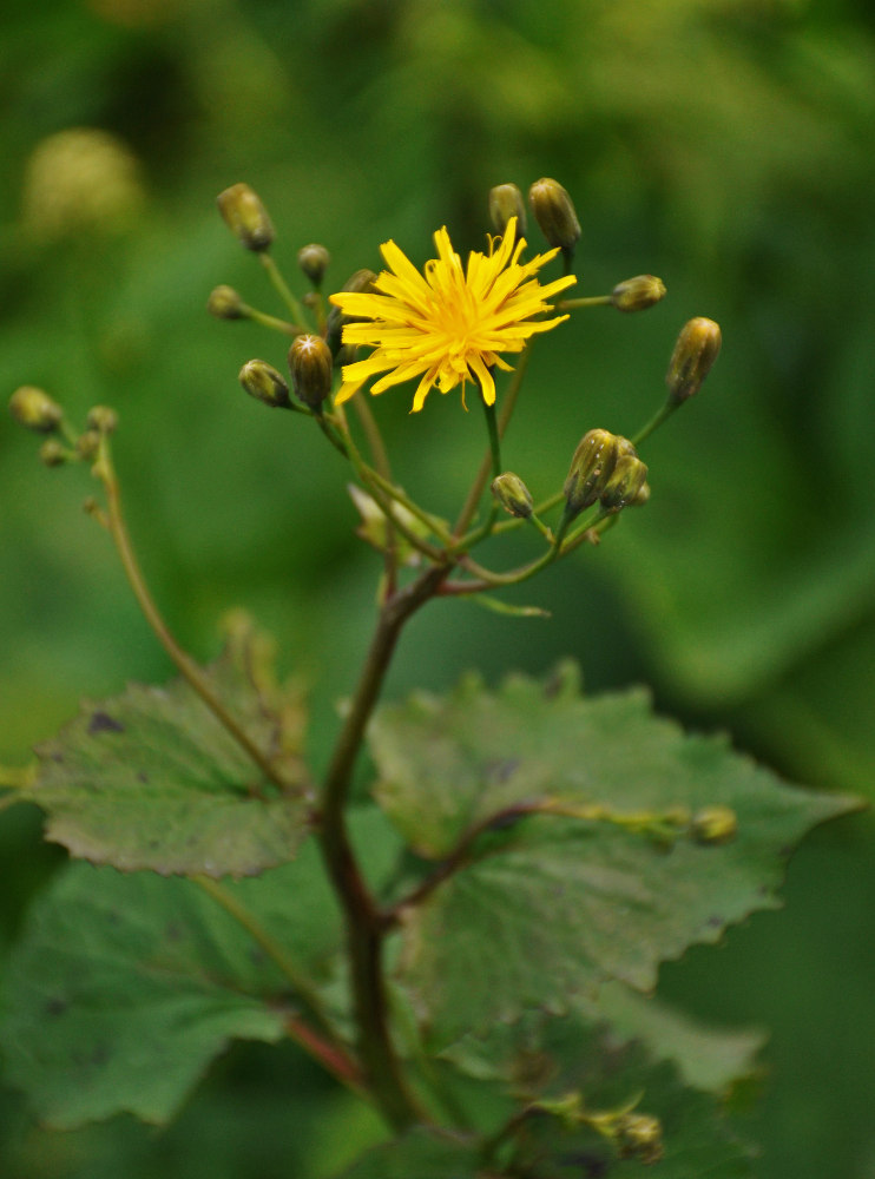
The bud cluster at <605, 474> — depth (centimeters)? 18.0
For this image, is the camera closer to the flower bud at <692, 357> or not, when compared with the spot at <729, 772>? Yes.
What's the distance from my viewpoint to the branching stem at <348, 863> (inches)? 8.1
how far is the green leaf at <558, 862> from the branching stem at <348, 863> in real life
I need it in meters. 0.026
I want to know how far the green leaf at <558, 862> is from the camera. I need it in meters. 0.212
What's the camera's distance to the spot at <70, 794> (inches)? 7.6
